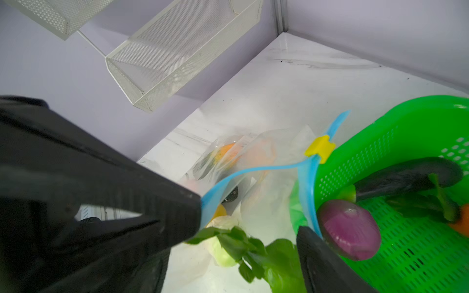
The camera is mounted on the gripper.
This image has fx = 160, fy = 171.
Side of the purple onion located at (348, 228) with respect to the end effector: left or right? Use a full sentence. To center on the purple onion located at (348, 228), the arm must translate right.
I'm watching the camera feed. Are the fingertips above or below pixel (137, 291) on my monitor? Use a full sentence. The fingertips appear above pixel (137, 291) in the picture.
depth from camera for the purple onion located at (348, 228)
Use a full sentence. The distance from the camera to the purple onion located at (348, 228) is 21.0 cm.
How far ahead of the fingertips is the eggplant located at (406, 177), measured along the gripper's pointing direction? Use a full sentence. Along where the gripper points, the separation between its tips and the eggplant located at (406, 177) is 12.2 cm.
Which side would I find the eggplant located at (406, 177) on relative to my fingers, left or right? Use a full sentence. In the photo, the eggplant located at (406, 177) is found to the right of the gripper.
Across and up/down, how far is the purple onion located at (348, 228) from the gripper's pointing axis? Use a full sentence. The sideways and vertical offset from the gripper's axis to the purple onion located at (348, 228) is 15.2 cm to the right and 10.0 cm down.
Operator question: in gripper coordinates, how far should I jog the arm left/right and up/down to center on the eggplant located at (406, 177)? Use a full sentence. In the end effector's frame, pointing the fingers straight at the eggplant located at (406, 177) calls for a shift of 25.0 cm to the right and 6.0 cm down.
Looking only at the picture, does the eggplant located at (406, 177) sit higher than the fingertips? Yes.
